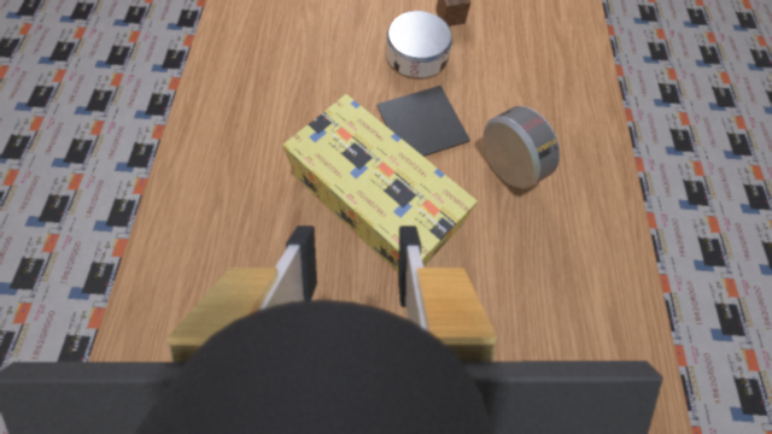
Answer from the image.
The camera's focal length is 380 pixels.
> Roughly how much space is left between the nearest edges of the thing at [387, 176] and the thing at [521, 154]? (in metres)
0.07 meters
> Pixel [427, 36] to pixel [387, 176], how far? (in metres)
0.23 meters
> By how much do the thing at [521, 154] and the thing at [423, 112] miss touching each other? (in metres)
0.02 meters
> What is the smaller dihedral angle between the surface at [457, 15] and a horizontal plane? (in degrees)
90°
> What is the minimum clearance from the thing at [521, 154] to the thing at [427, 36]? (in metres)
0.11 meters
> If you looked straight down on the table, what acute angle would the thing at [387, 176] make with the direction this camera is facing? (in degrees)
51°
